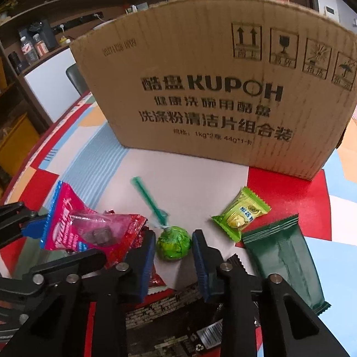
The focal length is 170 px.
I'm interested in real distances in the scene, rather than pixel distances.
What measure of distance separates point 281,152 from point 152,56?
4.98 inches

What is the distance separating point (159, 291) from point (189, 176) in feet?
0.359

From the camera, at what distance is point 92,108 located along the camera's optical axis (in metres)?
0.329

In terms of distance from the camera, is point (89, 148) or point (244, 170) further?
point (89, 148)

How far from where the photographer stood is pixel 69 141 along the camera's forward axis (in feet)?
0.871

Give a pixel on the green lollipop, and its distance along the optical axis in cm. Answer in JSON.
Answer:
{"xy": [173, 243], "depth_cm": 10.9}

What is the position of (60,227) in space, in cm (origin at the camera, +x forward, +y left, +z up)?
(9.3, 8.2, -3.3)

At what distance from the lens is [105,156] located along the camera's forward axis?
21.3 centimetres

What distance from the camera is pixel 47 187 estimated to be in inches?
8.12

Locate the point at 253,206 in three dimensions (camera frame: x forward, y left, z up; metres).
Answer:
(0.125, -0.060, -0.022)

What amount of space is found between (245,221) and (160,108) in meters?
0.115

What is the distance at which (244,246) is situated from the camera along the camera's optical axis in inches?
4.66

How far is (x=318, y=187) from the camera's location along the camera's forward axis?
0.132 metres

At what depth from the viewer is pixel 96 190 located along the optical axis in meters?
0.181

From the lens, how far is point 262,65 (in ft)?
0.247

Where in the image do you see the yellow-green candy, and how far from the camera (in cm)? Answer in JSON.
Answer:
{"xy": [240, 216], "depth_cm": 12.0}

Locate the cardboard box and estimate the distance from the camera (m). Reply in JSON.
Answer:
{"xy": [226, 90], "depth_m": 0.102}

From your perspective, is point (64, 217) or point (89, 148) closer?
point (64, 217)

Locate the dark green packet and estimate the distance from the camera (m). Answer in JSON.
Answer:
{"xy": [284, 255], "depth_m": 0.099}

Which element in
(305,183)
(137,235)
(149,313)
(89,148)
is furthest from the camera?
(89,148)

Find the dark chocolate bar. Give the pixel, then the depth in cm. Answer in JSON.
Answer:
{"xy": [171, 310], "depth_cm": 8.7}

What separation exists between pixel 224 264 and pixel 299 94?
0.370ft
